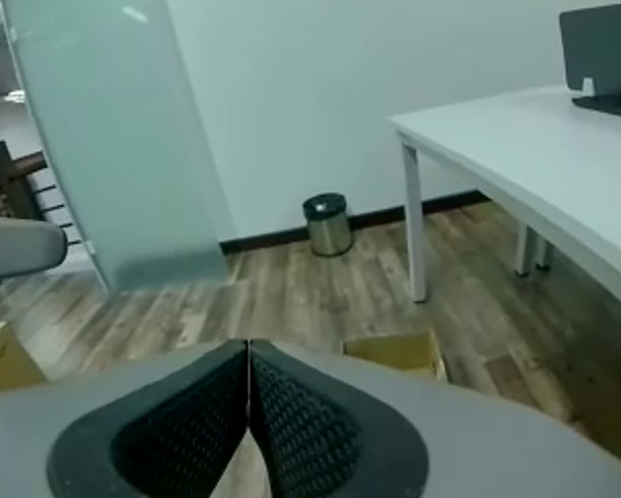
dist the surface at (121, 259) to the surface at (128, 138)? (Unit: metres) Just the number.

0.77

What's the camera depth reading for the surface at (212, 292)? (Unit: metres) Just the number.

1.68

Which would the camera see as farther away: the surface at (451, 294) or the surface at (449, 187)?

surface at (449, 187)

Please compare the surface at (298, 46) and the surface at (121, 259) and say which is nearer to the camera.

surface at (298, 46)

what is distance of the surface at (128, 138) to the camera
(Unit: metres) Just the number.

1.33

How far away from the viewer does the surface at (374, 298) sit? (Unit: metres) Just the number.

1.40

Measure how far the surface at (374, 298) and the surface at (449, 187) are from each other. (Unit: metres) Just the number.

0.93

